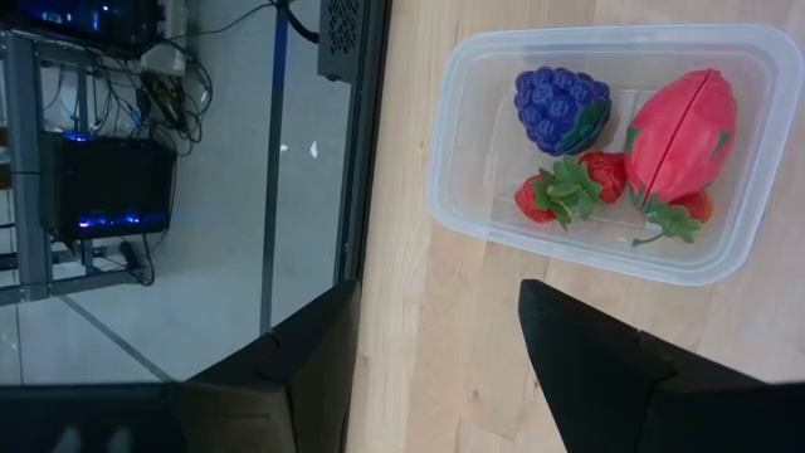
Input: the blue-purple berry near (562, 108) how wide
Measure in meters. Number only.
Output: 0.051
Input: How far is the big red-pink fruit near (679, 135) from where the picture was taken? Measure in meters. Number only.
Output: 0.196
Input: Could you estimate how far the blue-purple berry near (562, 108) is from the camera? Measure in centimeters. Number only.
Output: 22.4
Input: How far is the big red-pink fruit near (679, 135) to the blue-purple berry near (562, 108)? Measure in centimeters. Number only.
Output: 5.8
